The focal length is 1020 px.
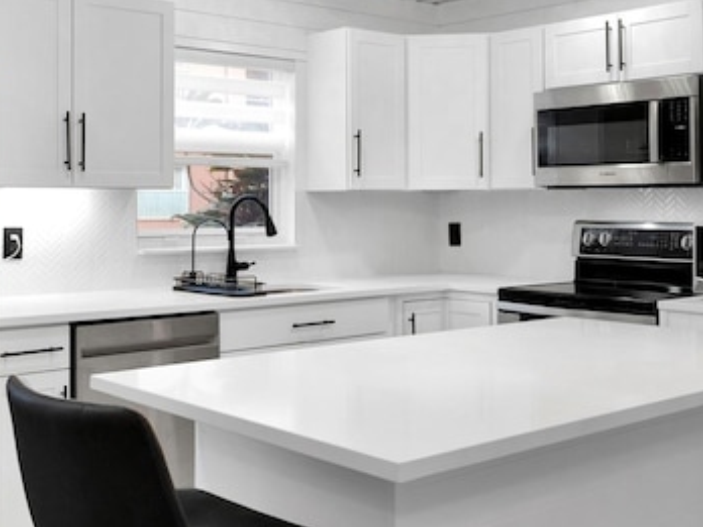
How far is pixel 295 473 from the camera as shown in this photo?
215 cm

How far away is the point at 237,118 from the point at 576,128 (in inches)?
62.2

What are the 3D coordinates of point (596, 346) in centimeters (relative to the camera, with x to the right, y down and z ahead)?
(65, 22, 281)

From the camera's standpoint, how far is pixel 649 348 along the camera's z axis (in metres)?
2.77

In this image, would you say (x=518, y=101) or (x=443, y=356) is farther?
(x=518, y=101)

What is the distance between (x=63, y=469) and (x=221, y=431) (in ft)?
2.03

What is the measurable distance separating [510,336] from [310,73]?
2.47m

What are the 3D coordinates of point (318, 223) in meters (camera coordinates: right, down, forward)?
(-0.17, -0.21, 5.20)

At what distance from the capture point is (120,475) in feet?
5.60

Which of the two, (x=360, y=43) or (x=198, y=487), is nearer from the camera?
(x=198, y=487)

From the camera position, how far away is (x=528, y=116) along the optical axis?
4.84m

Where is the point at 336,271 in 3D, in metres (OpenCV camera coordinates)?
(-0.08, 0.04, 5.30)

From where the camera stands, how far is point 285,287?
4666 mm

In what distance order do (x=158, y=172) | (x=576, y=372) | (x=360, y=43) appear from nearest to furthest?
(x=576, y=372) < (x=158, y=172) < (x=360, y=43)

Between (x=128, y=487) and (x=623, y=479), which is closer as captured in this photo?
(x=128, y=487)

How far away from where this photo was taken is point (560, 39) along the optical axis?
4675 mm

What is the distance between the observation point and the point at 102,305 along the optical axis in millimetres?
3804

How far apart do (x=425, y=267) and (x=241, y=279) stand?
1.59 meters

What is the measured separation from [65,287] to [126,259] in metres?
0.32

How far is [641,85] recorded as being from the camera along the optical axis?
14.1ft

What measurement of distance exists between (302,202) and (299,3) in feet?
3.29

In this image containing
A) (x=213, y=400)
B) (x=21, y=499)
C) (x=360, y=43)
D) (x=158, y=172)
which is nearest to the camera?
(x=213, y=400)

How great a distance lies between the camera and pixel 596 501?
230cm
